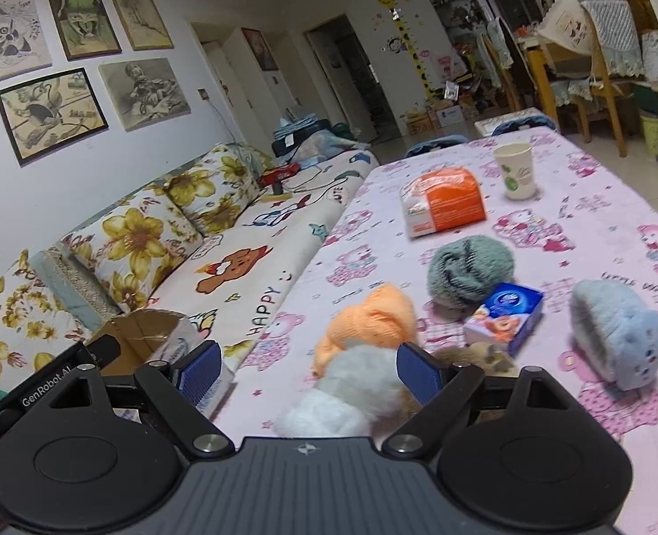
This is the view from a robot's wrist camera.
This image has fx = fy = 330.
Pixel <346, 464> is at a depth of 52 mm.
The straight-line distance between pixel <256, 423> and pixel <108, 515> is 263 mm.
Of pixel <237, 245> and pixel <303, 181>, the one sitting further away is pixel <303, 181>.
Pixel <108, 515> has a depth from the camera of 33 mm.
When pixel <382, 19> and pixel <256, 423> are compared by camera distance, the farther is pixel <382, 19>.
